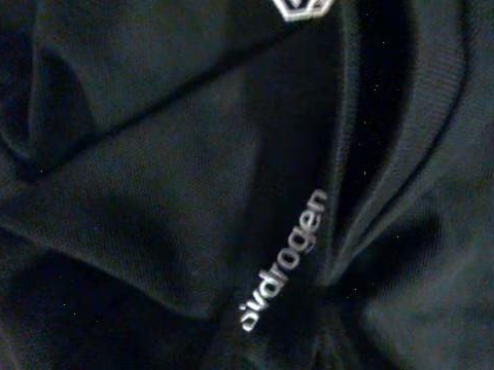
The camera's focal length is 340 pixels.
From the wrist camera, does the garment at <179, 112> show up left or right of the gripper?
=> Left.
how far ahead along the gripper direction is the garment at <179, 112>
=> 1.7 inches.
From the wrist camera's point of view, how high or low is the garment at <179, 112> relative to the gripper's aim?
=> Up by 1.8 inches.
